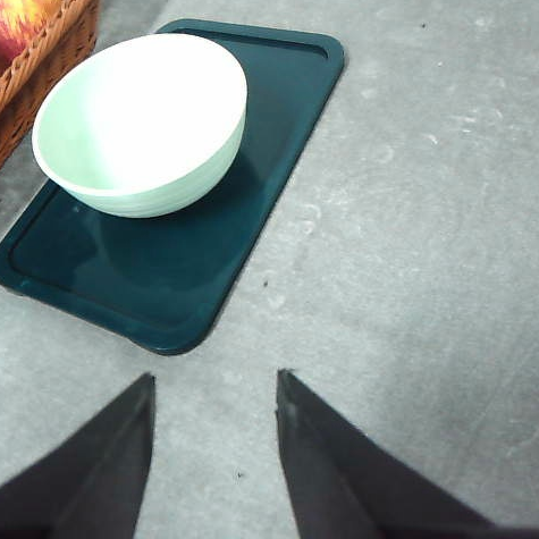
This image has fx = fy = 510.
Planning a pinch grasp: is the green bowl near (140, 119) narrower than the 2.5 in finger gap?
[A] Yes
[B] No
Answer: B
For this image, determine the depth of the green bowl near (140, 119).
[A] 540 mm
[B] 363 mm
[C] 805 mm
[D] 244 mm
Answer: B
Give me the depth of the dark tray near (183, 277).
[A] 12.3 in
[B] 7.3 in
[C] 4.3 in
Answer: A
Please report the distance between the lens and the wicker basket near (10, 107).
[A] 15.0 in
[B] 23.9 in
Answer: A
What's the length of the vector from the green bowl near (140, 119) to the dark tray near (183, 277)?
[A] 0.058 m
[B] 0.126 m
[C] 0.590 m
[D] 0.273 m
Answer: B
